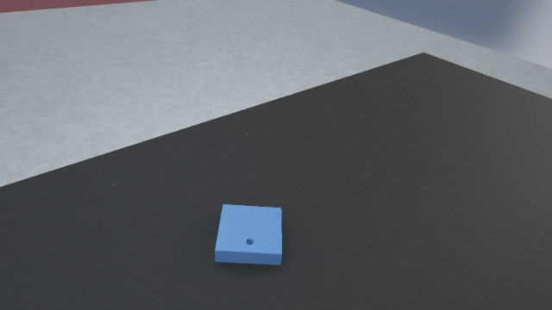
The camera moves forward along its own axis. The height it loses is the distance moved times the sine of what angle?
37°
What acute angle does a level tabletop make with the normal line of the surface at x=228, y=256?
1°
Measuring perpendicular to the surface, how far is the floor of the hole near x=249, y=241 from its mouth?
0.4 cm
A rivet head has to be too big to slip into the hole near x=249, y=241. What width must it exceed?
0.7 cm
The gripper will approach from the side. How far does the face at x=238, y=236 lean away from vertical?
90°
